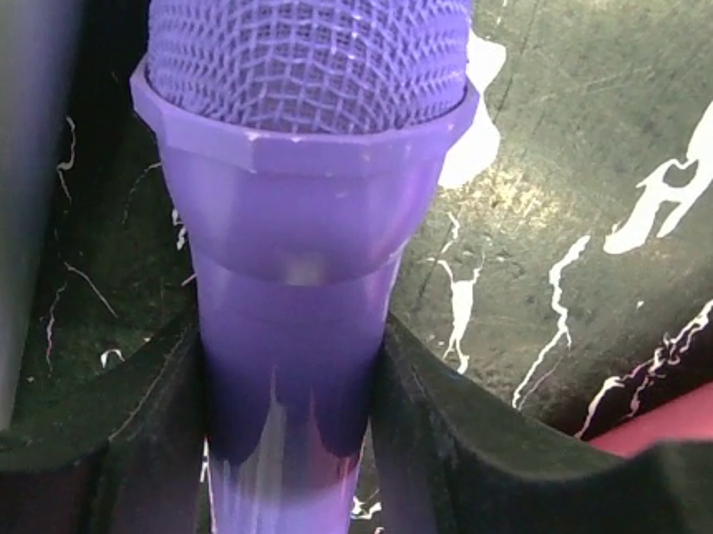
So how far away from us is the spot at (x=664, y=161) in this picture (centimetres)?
13.8 centimetres, roughly.
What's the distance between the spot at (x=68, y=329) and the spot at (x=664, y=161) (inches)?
Around 5.3 inches.
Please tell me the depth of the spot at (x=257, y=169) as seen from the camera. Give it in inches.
Maybe 3.3 inches.
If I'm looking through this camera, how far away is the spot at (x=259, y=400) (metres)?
Its depth is about 0.113 metres.
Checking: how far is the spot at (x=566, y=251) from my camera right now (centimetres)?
14.7 centimetres.
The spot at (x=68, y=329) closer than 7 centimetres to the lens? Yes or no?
no
